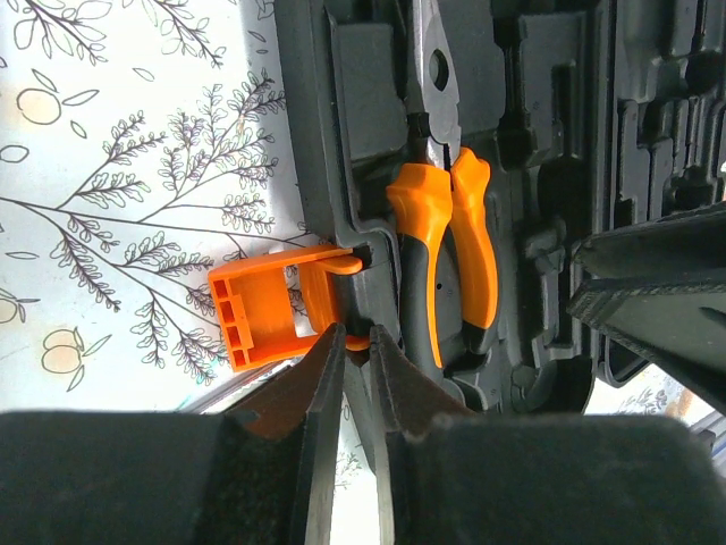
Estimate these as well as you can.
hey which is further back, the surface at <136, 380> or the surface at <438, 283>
The surface at <438, 283> lies farther out.

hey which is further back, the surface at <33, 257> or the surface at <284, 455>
The surface at <33, 257> lies farther out.

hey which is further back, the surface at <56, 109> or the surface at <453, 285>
The surface at <453, 285> lies farther out.

